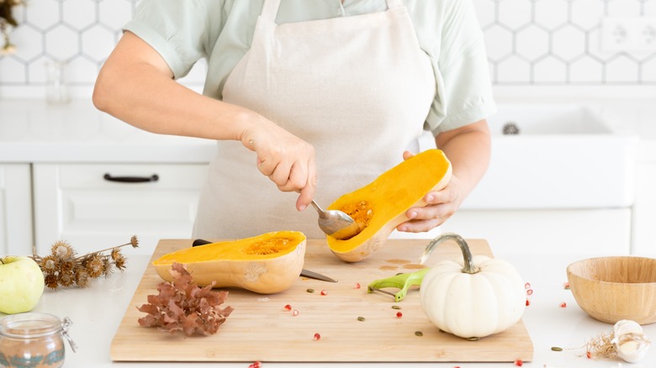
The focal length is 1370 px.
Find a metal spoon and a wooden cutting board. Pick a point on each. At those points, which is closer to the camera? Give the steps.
Metal spoon: at (336, 223), depth ~ 193.0 cm
Wooden cutting board: at (322, 317), depth ~ 169.6 cm
Compare the depths: 169.6 < 193.0
Closer to the camera: wooden cutting board
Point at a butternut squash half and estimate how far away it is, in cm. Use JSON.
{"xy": [242, 261], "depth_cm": 175.6}
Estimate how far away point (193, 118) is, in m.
1.89
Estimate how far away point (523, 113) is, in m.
3.14
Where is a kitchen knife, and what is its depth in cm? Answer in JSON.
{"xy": [303, 270], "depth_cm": 186.4}
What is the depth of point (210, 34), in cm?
209.7
